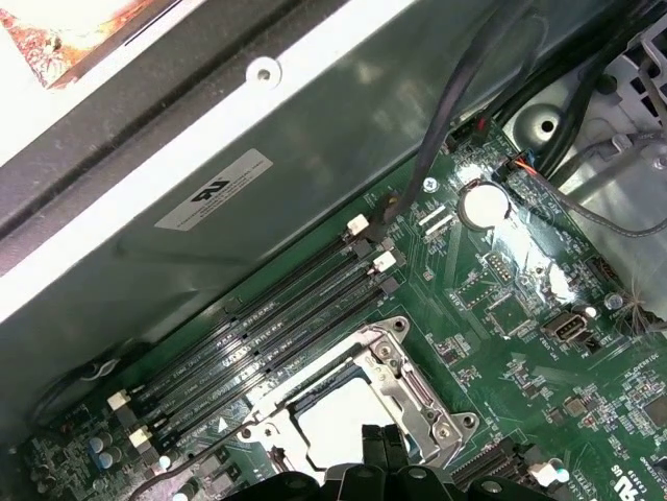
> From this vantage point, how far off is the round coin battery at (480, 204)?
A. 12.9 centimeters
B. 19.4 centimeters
B
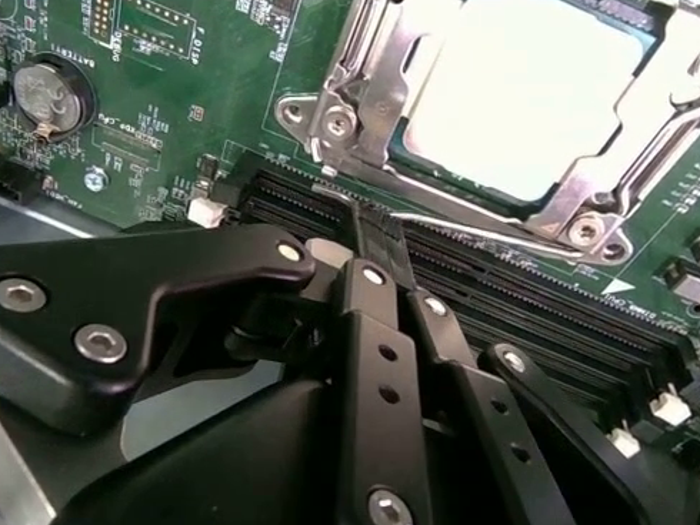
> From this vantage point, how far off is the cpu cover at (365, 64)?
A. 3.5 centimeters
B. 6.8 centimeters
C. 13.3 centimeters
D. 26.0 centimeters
C
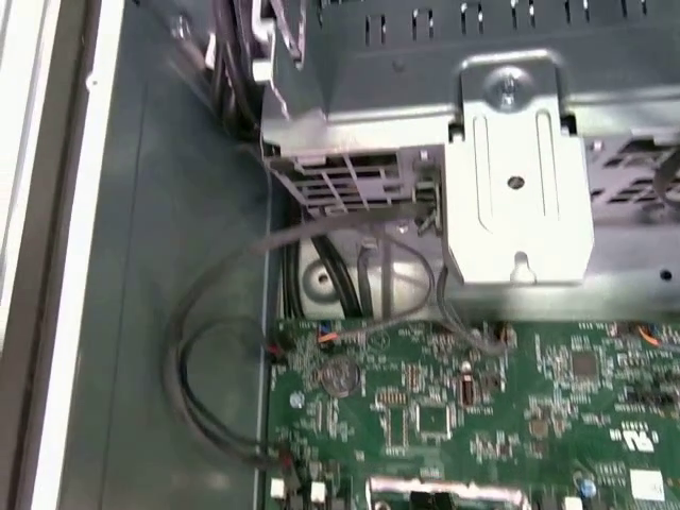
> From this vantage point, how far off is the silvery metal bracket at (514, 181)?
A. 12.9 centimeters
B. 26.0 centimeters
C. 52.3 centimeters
A
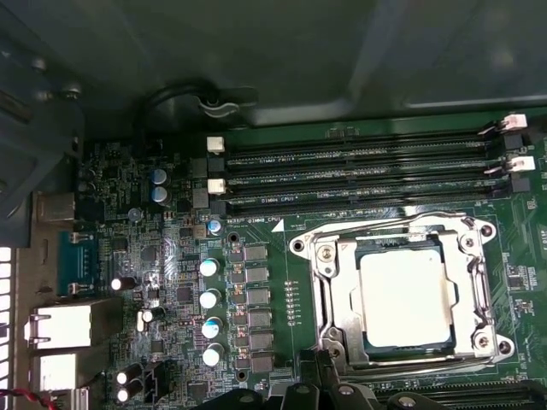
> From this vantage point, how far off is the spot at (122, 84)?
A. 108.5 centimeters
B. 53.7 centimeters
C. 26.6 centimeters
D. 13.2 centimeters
D
